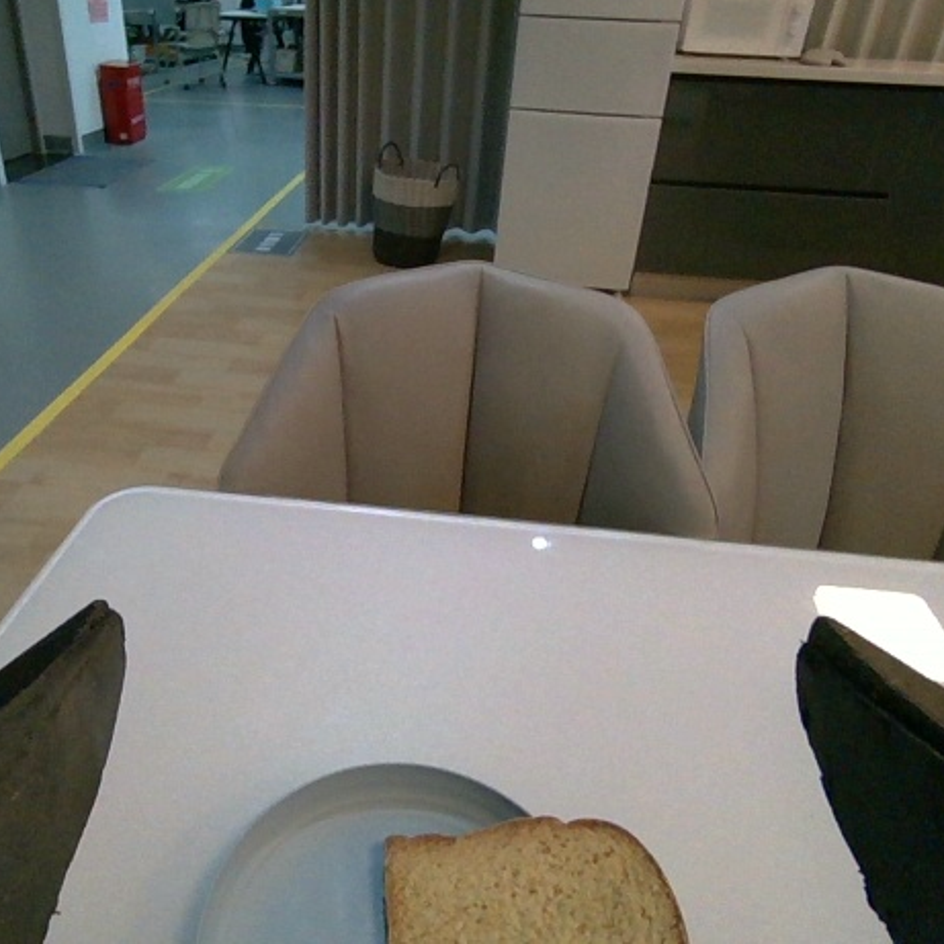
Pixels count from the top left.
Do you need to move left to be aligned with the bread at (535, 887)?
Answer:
Nope
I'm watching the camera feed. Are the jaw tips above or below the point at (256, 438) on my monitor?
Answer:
Below
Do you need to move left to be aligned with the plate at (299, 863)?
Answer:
Yep
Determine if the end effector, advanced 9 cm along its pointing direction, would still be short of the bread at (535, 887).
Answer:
Yep
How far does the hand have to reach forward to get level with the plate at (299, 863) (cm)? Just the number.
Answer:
20.5
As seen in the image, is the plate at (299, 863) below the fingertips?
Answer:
Yep
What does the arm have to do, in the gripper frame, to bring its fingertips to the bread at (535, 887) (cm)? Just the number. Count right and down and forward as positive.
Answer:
(6.9, 32.1, 17.1)
